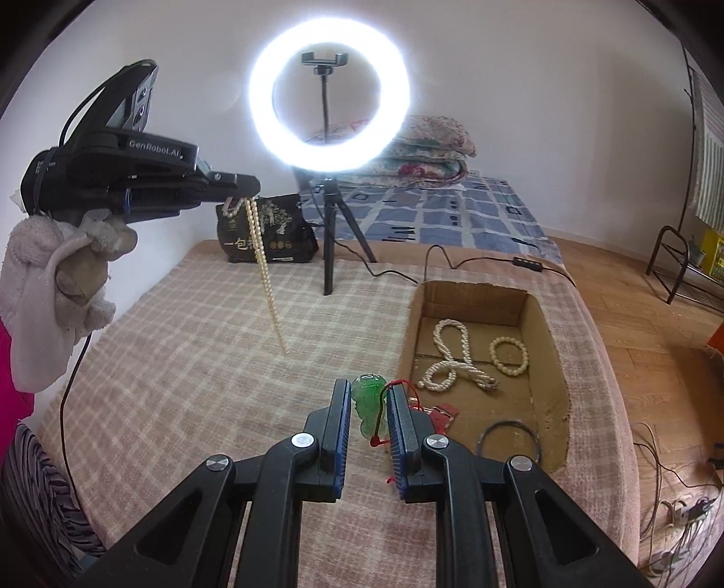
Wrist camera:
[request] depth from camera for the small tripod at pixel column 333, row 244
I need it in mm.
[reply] ~475 millimetres
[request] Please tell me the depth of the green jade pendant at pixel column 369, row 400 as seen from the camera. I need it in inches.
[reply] ~4.6 inches
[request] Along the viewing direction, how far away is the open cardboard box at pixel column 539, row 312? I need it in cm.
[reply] ~31.0 centimetres
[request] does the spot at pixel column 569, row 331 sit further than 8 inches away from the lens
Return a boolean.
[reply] True
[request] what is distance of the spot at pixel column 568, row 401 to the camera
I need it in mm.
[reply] ~207 millimetres
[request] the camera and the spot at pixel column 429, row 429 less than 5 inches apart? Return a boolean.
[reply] True
